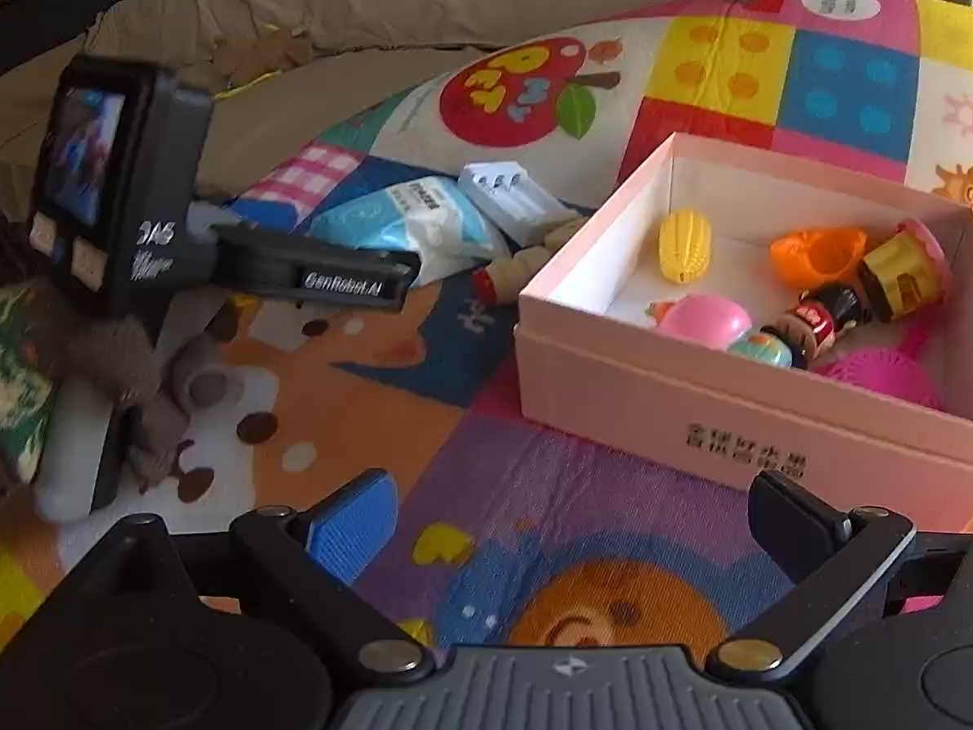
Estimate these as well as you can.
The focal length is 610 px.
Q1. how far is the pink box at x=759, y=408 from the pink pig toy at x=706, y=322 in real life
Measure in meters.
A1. 0.066 m.

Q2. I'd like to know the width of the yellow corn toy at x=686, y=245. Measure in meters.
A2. 0.033 m.

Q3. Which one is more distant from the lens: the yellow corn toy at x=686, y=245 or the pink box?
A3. The yellow corn toy.

